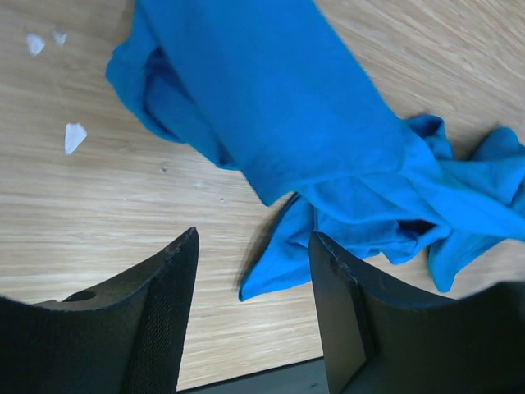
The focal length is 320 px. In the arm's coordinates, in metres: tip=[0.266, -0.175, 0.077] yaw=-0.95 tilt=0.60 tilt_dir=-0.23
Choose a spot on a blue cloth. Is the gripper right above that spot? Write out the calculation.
Blue cloth: at (252, 82)
Spot straight below the gripper: (208, 183)
Offset right in the picture: about 0.008 m
Offset up in the picture: about 0.066 m
Picture right, in the arm's axes = (cos(yaw), sin(yaw)) = (cos(-0.95), sin(-0.95)) = (0.582, -0.813)
Picture up, in the arm's axes = (-sin(yaw), cos(yaw)) = (0.813, 0.582)
Move = offset right * picture right + offset up * picture up = 0.008 * (0.582, -0.813) + 0.066 * (0.813, 0.582) = (0.058, 0.032) m
New position = tip + move = (0.266, -0.175) + (0.058, 0.032) = (0.324, -0.143) m
Distance to move = sqrt(0.058^2 + 0.032^2) = 0.066 m
Lined up (within 0.02 m)? 0.066 >= 0.02, so no
